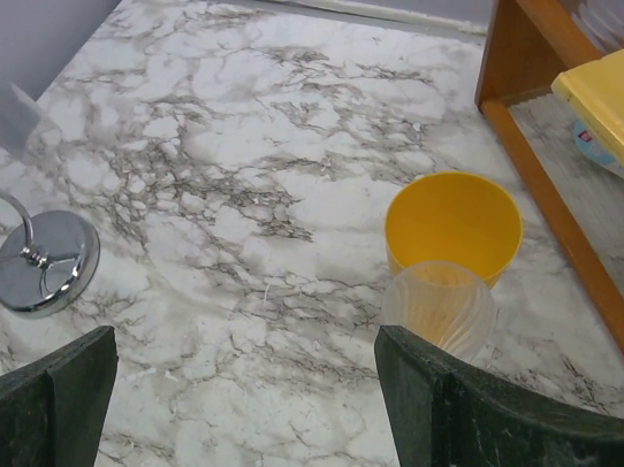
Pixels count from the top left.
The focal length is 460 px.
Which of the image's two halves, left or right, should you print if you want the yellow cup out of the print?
Left.
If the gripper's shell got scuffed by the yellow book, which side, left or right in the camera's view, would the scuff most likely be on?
Right.
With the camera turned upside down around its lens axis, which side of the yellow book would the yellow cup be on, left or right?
Right.
